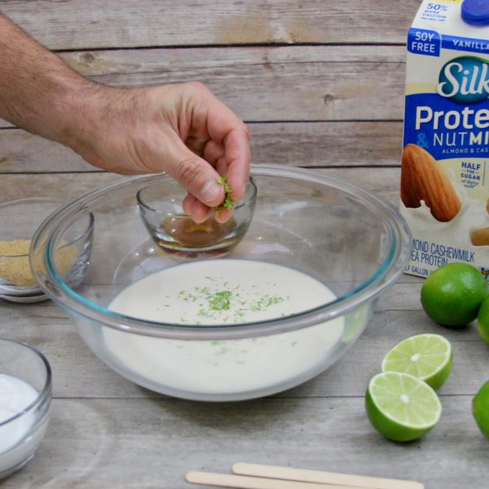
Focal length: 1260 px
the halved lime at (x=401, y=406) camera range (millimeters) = 771
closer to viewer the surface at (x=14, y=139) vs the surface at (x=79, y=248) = surface at (x=79, y=248)
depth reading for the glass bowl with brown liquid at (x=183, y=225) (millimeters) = 947
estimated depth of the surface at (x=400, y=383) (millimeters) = 786
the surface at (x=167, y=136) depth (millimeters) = 880
